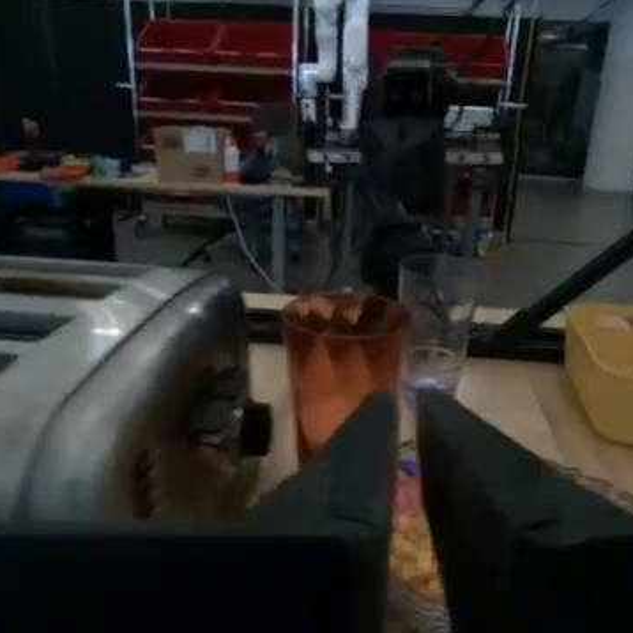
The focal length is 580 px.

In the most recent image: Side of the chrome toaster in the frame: left.
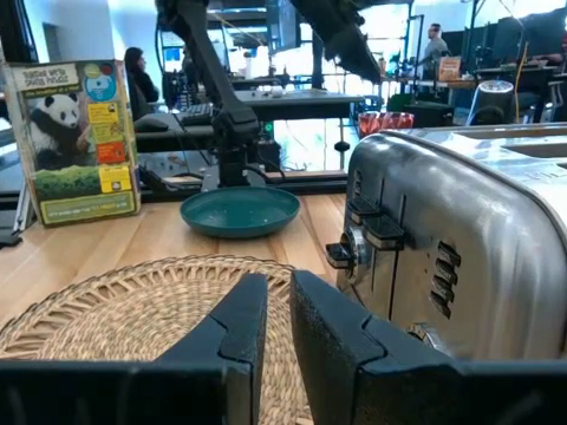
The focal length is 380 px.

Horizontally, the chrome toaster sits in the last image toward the right.
